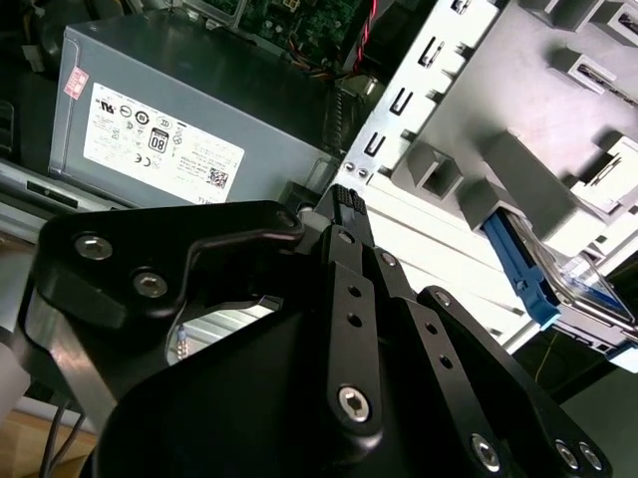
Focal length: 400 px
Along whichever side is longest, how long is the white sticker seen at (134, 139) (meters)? ~0.077 meters
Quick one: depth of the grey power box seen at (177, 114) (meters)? ~0.193 meters
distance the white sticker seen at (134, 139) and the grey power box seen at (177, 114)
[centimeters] ~2.9 centimeters
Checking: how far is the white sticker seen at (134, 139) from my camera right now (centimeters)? ~20.2 centimeters
